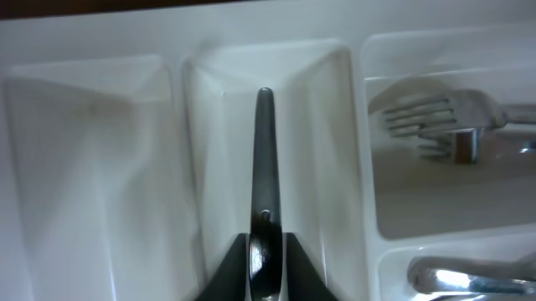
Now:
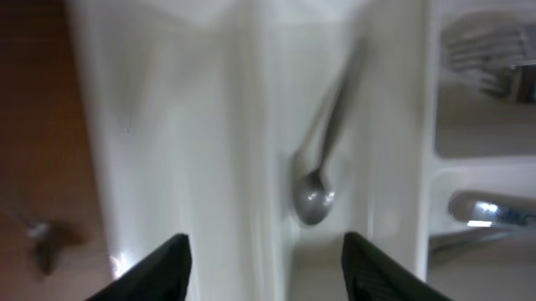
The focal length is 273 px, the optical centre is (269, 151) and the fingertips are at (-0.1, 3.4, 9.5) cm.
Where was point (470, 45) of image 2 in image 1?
[406, 110]
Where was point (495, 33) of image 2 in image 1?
[427, 99]
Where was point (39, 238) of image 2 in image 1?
out of view
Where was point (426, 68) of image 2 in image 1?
[359, 143]
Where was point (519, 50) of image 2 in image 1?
[450, 118]
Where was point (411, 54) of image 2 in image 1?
[344, 128]
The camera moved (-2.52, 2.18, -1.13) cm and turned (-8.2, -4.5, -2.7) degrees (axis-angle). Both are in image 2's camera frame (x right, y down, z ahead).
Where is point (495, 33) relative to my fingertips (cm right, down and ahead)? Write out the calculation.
Same point in image 1: (427, 99)
Lens distortion: small
With the camera's turn undone = (427, 99) rotated by (8.2, 4.5, 2.7) degrees = (467, 62)
Shift in y = 62 - 33 = 29 px
Pixels from centre = 62 - 151 = -89 px
Depth = (focal length * move down - pixels from centre * move ahead) / shift = (273 * 2.18 - (-89) * (-1.13)) / 29 = (595.14 - 100.57) / 29 = 494.57 / 29 = 17.1 cm
Right of the camera ~ 14.4 cm
Down from the camera ~ -7.4 cm
From the fingertips = (right, down, depth) - fingertips = (14.4, -7.4, 17.1) - (-0.1, 3.4, 9.5) = (14.5, -10.8, 7.6) cm
Between the fingers? no
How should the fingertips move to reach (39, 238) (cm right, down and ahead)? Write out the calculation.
Same point in image 1: out of view, so can't triangulate
Depth by eye ~ 21.6 cm
Right of the camera ~ -18.5 cm
Down from the camera ~ 7.0 cm
From the fingertips = (right, down, depth) - fingertips = (-18.5, 7.0, 21.6) - (-0.1, 3.4, 9.5) = (-18.4, 3.6, 12.1) cm
Between the fingers? no
